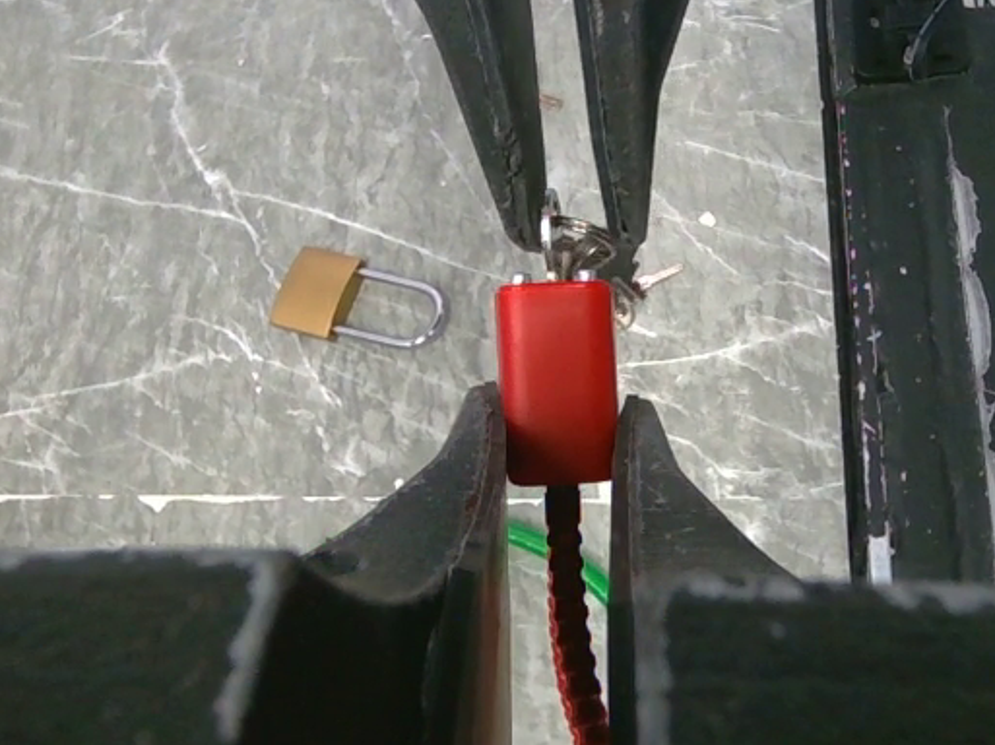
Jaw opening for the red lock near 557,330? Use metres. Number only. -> 0.017
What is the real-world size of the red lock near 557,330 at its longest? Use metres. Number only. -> 0.030
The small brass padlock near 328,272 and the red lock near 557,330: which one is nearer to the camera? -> red lock
